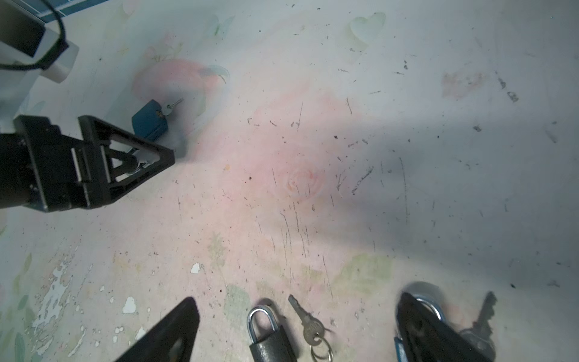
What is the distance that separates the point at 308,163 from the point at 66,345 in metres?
0.37

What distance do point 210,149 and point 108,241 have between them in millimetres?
183

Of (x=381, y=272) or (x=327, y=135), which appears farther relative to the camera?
(x=327, y=135)

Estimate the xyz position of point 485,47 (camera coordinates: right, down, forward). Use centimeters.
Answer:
(15.6, -11.0, 16.7)

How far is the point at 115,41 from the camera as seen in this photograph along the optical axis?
0.36m

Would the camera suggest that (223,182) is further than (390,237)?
Yes

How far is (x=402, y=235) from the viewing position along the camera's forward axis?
0.530ft

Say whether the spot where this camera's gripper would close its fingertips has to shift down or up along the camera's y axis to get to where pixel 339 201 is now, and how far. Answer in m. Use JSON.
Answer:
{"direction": "up", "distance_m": 0.040}

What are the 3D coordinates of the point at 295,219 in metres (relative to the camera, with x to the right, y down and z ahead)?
(0.002, 0.027, 0.192)

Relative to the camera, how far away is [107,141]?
0.18 meters

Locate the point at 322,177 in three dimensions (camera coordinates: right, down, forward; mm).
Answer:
(26, -10, 191)

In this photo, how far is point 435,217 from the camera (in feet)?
0.51

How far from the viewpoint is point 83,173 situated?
0.537 feet

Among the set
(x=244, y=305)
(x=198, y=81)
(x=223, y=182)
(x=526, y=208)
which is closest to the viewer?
(x=526, y=208)

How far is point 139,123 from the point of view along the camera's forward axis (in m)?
0.26

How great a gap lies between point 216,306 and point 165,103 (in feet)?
0.83

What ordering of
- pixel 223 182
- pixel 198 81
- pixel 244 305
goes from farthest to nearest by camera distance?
pixel 198 81
pixel 223 182
pixel 244 305

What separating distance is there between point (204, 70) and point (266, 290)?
0.869ft

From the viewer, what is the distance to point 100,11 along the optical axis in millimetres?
392

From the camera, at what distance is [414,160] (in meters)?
0.17

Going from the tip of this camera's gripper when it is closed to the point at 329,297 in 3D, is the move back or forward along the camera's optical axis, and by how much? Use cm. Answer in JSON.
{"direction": "forward", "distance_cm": 7.6}

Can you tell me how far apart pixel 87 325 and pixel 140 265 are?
0.10 metres

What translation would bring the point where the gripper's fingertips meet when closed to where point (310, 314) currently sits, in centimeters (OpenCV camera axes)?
(1.4, 4.8, 7.8)

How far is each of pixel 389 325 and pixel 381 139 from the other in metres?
0.14

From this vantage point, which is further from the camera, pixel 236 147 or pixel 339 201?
pixel 236 147

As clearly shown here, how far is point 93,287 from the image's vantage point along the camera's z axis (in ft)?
0.86

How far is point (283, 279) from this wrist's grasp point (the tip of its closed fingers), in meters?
0.10
